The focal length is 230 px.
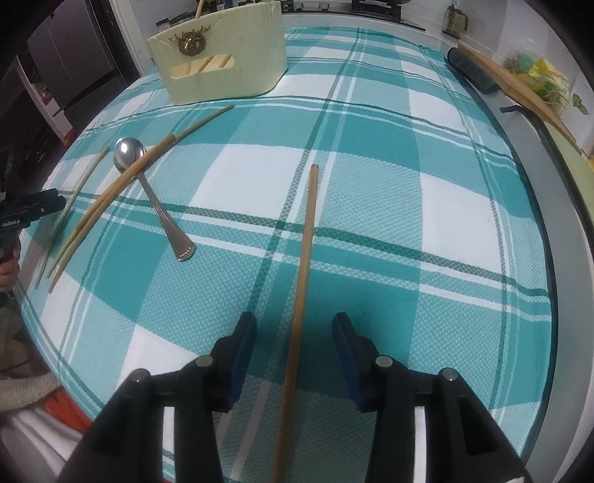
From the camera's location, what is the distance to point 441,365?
0.341 feet

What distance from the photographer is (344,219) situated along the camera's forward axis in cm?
14.8

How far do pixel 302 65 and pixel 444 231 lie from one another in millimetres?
325

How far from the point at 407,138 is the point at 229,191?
0.172 metres

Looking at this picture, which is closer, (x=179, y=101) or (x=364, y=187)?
(x=364, y=187)

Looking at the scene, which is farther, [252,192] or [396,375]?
[252,192]

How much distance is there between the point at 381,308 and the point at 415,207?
0.262 feet

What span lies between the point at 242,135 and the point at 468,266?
223 mm

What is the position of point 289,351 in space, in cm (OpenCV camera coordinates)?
(-0.2, 5.2, 11.9)

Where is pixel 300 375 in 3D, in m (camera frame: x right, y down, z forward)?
(0.004, 0.065, 0.113)

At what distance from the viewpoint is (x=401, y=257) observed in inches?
5.28

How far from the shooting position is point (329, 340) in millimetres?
119

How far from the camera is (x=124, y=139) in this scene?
186 millimetres

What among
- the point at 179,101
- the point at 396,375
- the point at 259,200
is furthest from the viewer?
the point at 179,101

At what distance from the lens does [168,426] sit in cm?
9.8

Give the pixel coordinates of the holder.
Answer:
[219, 62]

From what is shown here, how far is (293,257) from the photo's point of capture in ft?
0.462

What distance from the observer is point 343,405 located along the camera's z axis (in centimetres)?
10.3
